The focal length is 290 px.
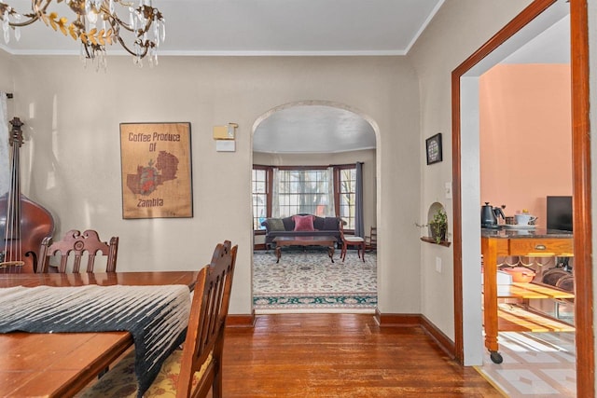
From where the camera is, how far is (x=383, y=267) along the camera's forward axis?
9.29ft

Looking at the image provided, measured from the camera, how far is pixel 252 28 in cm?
235

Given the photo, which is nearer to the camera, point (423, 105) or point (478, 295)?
point (478, 295)

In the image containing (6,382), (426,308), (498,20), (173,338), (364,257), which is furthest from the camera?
(364,257)

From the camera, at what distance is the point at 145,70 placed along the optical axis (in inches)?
109

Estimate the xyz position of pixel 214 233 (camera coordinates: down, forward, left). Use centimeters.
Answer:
(34, 283, 83)

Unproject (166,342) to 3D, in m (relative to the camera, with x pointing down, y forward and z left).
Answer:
(0.58, 1.16, 0.53)

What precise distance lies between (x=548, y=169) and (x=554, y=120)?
0.49 meters

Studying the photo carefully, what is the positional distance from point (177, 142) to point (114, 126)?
640 millimetres

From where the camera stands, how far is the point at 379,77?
283 cm

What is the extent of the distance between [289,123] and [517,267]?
3.82 m

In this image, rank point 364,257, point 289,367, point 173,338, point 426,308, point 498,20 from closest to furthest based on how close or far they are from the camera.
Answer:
1. point 173,338
2. point 498,20
3. point 289,367
4. point 426,308
5. point 364,257

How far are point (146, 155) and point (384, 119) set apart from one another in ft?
7.70

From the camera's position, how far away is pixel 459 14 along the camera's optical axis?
6.57ft

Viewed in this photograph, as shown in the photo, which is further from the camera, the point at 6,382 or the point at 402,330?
the point at 402,330

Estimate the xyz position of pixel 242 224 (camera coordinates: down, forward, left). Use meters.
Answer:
(0.25, 2.83, 0.55)

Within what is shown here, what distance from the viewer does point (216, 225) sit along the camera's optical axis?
9.30 feet

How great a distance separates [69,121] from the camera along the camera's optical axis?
2.80m

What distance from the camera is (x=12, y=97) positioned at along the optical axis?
2.72 metres

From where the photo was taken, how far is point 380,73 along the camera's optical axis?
9.29ft

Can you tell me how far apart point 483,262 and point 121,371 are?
7.64ft

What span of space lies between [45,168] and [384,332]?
3584 millimetres

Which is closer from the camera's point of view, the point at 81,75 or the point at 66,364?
the point at 66,364
